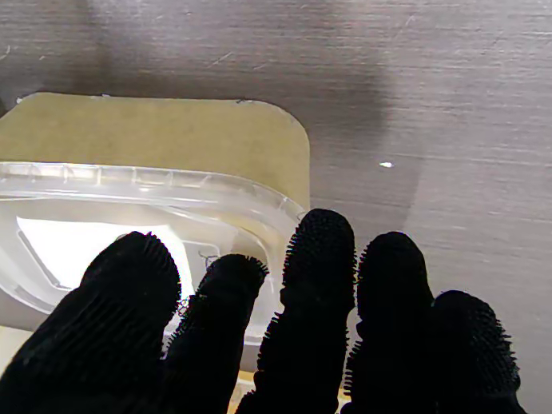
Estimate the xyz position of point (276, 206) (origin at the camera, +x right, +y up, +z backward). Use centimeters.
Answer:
(0.0, 0.0, -14.3)

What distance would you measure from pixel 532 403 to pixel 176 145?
35.6 centimetres

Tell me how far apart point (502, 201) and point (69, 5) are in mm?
199

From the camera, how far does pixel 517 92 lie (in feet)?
0.52

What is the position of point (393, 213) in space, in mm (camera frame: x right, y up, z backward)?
(58, -3, -220)

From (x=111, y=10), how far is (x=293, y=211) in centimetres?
10.2

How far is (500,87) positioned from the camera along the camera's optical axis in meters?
0.16

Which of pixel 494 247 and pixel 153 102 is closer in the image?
pixel 153 102

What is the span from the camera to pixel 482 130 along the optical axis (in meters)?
0.17

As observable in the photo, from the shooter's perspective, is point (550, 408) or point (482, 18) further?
point (550, 408)

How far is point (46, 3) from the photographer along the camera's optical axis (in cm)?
16.3

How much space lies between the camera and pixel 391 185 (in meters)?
0.20

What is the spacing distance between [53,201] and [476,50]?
0.16m

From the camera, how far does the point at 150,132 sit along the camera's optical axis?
164mm

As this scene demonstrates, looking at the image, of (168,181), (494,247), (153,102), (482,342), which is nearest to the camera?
(482,342)

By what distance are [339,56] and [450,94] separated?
43mm

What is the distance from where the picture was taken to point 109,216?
0.520ft

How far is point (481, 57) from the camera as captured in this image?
150mm

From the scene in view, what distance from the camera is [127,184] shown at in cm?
14.1

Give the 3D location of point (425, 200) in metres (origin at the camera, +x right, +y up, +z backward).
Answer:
(0.070, 0.003, -0.209)

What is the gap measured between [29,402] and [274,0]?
0.444 ft

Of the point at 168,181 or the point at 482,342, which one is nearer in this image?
the point at 482,342

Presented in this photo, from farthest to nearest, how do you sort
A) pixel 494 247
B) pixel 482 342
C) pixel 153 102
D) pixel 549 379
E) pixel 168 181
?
pixel 549 379 > pixel 494 247 > pixel 153 102 > pixel 168 181 > pixel 482 342
